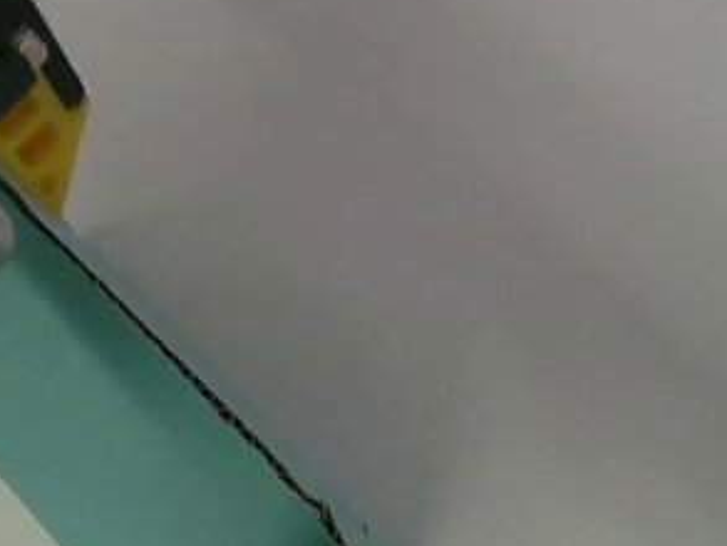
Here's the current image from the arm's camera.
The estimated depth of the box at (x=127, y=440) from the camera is 187 mm.
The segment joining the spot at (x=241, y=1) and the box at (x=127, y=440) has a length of 208 mm.
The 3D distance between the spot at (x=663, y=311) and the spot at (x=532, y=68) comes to 92 mm.
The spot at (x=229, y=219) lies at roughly 317 mm from the camera.
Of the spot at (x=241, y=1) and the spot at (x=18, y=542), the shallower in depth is the spot at (x=18, y=542).
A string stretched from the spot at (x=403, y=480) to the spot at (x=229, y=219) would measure 102 mm.
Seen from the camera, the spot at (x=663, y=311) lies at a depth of 284 mm.
